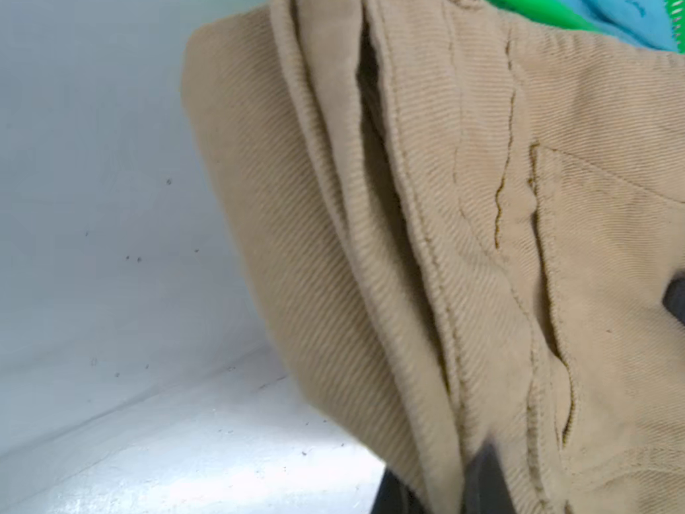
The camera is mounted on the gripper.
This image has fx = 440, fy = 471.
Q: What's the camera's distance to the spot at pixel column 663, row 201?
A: 16.6 centimeters from the camera.
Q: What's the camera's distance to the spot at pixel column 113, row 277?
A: 22.4 centimeters from the camera.
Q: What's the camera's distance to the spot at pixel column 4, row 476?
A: 21.5 centimeters from the camera.
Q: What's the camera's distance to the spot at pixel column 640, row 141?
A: 16.2 centimeters from the camera.
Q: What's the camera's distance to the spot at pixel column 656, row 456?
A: 18.1 centimeters from the camera.
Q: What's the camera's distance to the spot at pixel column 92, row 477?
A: 22.6 centimeters from the camera.
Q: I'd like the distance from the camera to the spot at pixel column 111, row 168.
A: About 22.1 centimeters.
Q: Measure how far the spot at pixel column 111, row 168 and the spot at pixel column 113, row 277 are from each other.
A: About 4.6 centimeters, straight-line.
